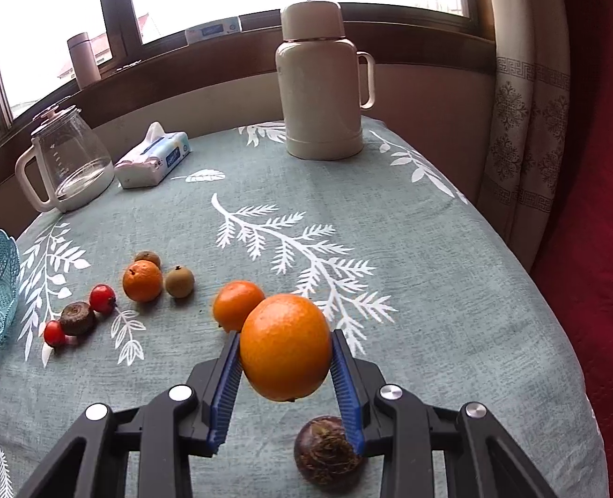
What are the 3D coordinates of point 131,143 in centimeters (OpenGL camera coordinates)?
(-44.1, 27.9, -60.4)

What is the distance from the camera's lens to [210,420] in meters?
0.07

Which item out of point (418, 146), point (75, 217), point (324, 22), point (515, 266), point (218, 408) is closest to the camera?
point (218, 408)

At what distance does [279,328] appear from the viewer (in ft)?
0.33

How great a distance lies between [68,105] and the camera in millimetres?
485

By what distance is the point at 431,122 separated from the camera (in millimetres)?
720

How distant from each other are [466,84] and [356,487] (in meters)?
0.93

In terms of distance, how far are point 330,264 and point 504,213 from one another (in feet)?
2.70

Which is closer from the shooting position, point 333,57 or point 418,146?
point 333,57

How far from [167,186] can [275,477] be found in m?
0.41

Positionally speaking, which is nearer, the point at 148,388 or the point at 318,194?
the point at 148,388

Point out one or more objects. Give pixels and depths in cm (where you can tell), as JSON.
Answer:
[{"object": "brown water chestnut", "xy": [328, 452]}, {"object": "glass kettle", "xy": [64, 162]}, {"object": "tangerine", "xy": [142, 281], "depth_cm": 22.7}]

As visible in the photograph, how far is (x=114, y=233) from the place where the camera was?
32.9 centimetres

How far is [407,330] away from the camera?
197 mm

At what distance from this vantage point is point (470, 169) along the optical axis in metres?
0.83

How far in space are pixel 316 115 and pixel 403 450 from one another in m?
0.41

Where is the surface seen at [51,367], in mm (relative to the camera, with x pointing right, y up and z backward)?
(-249, -113, -181)

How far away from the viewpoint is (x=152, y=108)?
56.9cm
